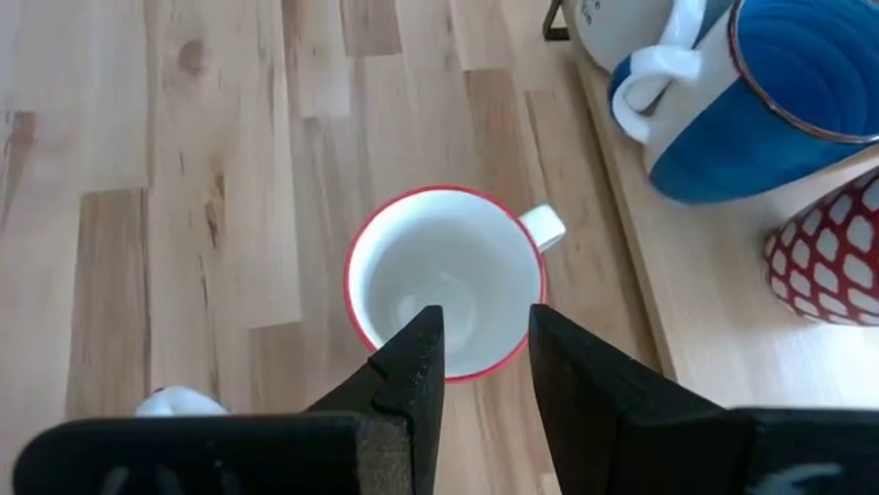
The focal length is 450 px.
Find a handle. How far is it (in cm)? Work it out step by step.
Pixel: (541, 220)
Endpoints: (533, 209), (555, 243)
Apparent size = sqrt((555 - 533)**2 + (243 - 209)**2) = 40 px
Physical size ~ 1.9 cm
Distance = focal length * physical size / apparent size = 450 * 1.9 / 40 = 21.4 cm
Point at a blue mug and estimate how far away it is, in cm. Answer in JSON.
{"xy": [764, 116], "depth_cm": 18.2}
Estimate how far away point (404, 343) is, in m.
0.082
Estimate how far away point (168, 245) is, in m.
0.280
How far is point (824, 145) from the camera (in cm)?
17.9
